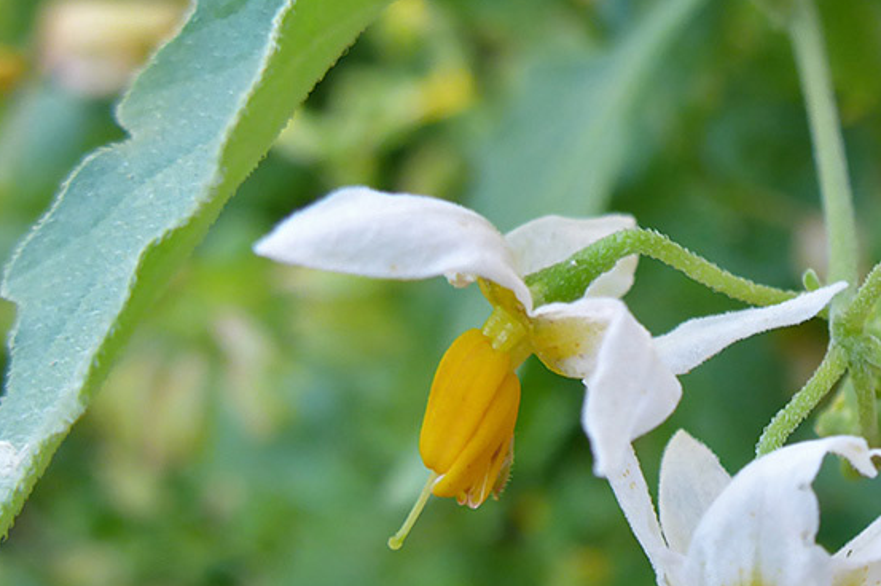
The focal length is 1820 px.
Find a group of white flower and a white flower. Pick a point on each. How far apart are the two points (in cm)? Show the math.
Group of white flower: pixel (703, 500), depth ≈ 4.9 cm
White flower: pixel (518, 325), depth ≈ 5.0 cm
Difference across the image ≈ 0.7 cm
Depth difference = 5.0 - 4.9 = 0.1 cm
Distance = √(difference across the image² + depth difference²) = √(0.7² + 0.1²) = 0.7 cm
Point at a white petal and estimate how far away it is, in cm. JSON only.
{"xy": [395, 241], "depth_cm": 4.6}
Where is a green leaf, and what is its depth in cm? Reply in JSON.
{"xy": [150, 217], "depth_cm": 4.8}
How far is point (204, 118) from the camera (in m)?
0.049
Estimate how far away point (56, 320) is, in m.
0.048
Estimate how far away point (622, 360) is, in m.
0.044
